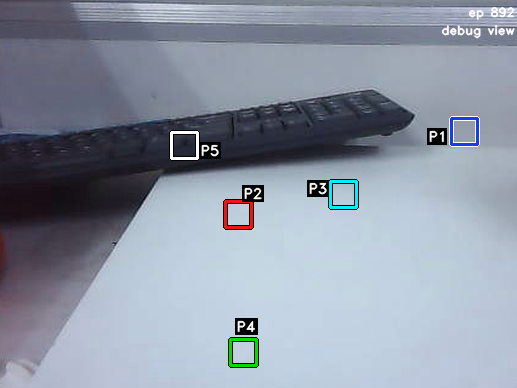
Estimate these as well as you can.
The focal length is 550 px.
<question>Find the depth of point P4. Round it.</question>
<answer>11 inches</answer>
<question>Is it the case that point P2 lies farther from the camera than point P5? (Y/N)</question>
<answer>N</answer>
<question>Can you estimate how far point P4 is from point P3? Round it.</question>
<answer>7 inches</answer>
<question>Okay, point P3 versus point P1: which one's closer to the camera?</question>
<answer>point P3</answer>
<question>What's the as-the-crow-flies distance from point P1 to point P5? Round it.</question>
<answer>12 inches</answer>
